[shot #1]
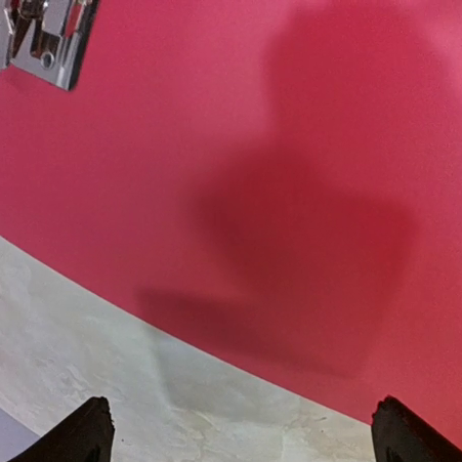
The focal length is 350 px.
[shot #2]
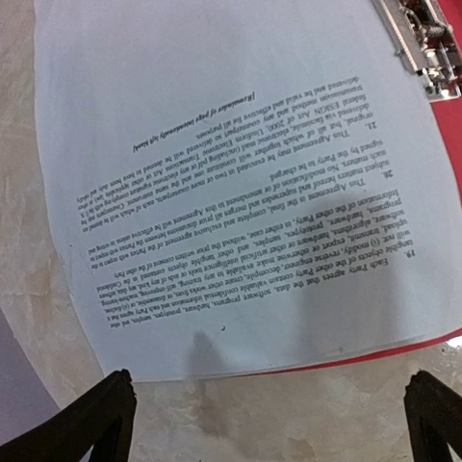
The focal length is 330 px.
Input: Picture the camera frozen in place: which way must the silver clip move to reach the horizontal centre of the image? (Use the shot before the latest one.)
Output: right
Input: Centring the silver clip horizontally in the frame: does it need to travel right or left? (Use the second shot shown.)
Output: left
